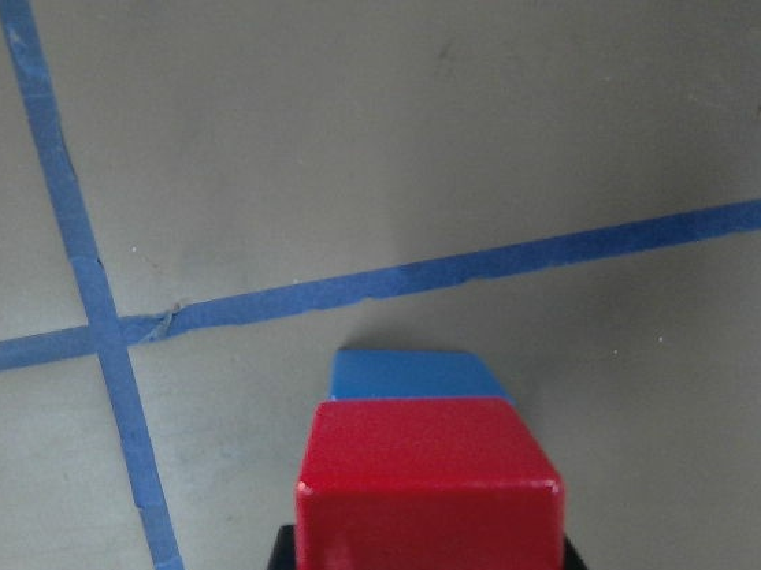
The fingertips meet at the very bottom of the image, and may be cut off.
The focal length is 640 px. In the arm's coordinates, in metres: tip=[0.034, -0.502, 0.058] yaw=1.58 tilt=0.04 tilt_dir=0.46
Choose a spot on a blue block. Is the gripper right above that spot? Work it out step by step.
Blue block: pixel (363, 375)
Where the gripper would land: (417, 556)
Gap right in the picture ~ -0.013 m
Gap up in the picture ~ 0.040 m
Picture right, in the arm's axes = (cos(yaw), sin(yaw)) = (cos(1.58), sin(1.58)) = (-0.009, 1.000)
Picture up, in the arm's axes = (-sin(yaw), cos(yaw)) = (-1.000, -0.009)
Move = gap right * picture right + gap up * picture up = -0.013 * (-0.009, 1.000) + 0.040 * (-1.000, -0.009) = (-0.040, -0.013) m
Goal = tip + move = (0.034, -0.502) + (-0.040, -0.013) = (-0.006, -0.515) m
Length of the move = sqrt((-0.040)**2 + (-0.013)**2) = 0.042 m
Lined up (within 0.02 m)? 0.042 >= 0.02, so no
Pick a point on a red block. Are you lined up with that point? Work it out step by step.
Red block: pixel (430, 499)
Where the gripper would land: (417, 556)
Gap right in the picture ~ -0.001 m
Gap up in the picture ~ 0.030 m
Picture right, in the arm's axes = (cos(yaw), sin(yaw)) = (cos(1.58), sin(1.58)) = (-0.009, 1.000)
Picture up, in the arm's axes = (-sin(yaw), cos(yaw)) = (-1.000, -0.009)
Move = gap right * picture right + gap up * picture up = -0.001 * (-0.009, 1.000) + 0.030 * (-1.000, -0.009) = (-0.030, -0.001) m
Goal = tip + move = (0.034, -0.502) + (-0.030, -0.001) = (0.004, -0.503) m
Length of the move = sqrt((-0.030)**2 + (-0.001)**2) = 0.030 m
Lined up (within 0.02 m)? 0.030 >= 0.02, so no
